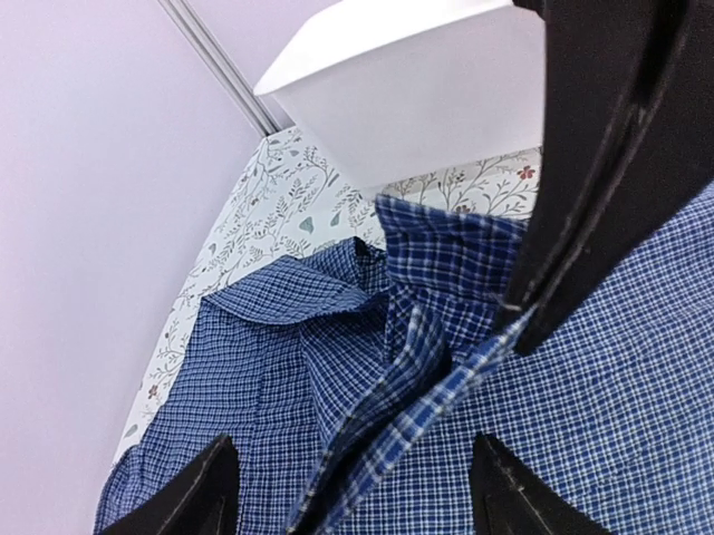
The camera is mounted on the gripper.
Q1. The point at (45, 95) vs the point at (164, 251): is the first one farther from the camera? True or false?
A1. False.

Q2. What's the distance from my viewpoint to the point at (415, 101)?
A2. Around 11.5 inches.

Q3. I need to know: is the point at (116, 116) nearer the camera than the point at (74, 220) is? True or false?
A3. False.

